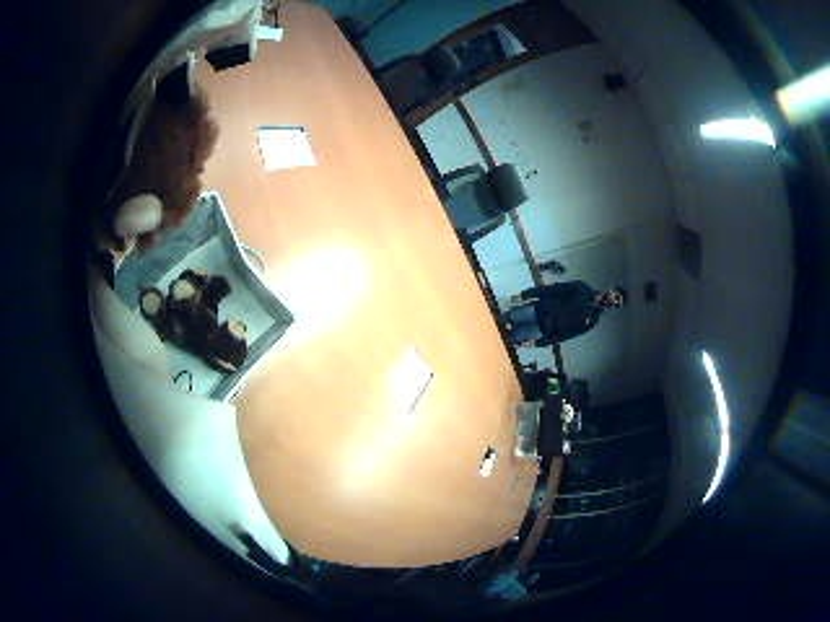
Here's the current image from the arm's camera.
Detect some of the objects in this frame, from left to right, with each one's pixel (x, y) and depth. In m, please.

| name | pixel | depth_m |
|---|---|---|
| white paper sheet | [281, 146] | 0.394 |
| black office chair | [478, 203] | 1.215 |

